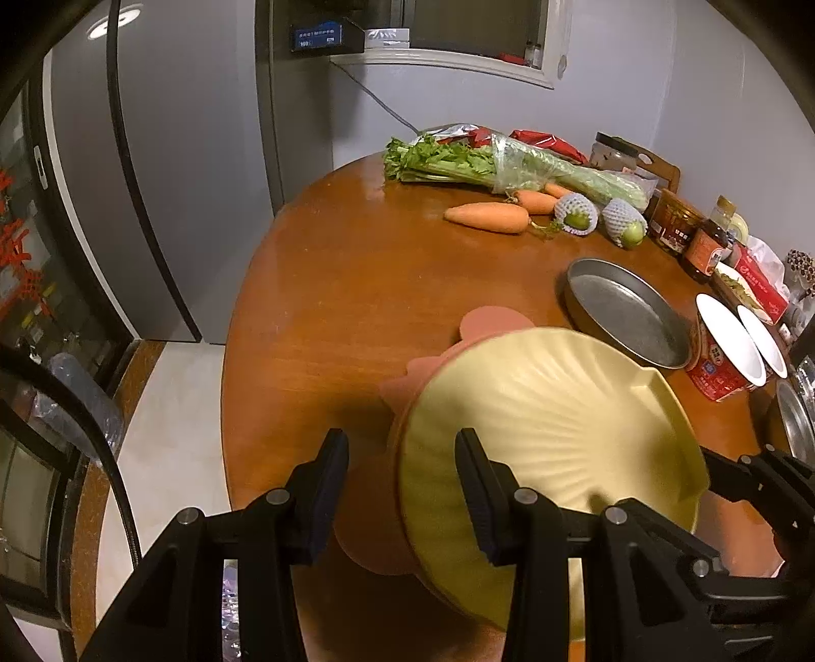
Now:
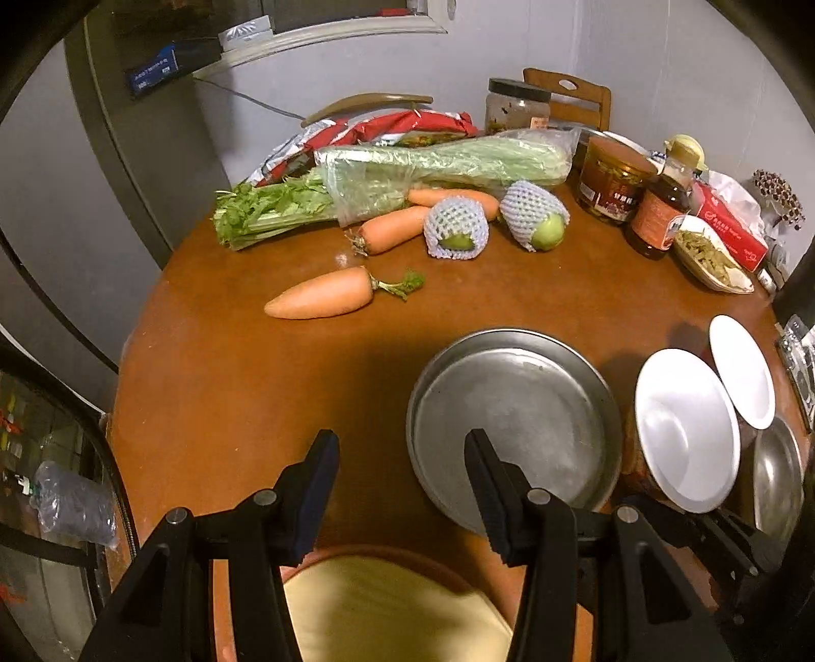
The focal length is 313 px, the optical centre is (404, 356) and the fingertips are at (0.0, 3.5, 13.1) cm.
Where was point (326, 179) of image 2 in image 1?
[495, 154]
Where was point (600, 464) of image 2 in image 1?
[676, 358]
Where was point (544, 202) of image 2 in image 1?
[633, 212]
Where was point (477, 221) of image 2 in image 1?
[592, 210]
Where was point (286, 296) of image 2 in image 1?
[467, 207]
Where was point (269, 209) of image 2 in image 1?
[448, 158]
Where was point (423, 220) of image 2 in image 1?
[554, 203]
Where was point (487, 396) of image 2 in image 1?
[605, 299]
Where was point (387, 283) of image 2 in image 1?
[537, 225]
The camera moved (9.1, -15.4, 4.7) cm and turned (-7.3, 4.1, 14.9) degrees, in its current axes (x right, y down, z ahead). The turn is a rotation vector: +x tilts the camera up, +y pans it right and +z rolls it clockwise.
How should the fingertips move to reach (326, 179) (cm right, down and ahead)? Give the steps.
In image 1: (495, 154)
Lens distortion: too large to triangulate
Depth by eye ≈ 24.7 cm
Right of the camera ≈ -7.1 cm
Down from the camera ≈ -16.1 cm
Offset = (right, down, depth) - fingertips = (-7.1, -16.1, 24.7) - (0.0, 3.5, 13.1) = (-7.1, -19.6, 11.6) cm
Between the fingers? no
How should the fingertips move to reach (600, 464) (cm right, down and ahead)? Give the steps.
In image 1: (676, 358)
Lens distortion: too large to triangulate
Depth by eye ≈ 16.4 cm
Right of the camera ≈ 12.6 cm
Down from the camera ≈ 7.0 cm
Offset = (right, down, depth) - fingertips = (12.6, 7.0, 16.4) - (0.0, 3.5, 13.1) = (12.6, 3.5, 3.3) cm
Between the fingers? no
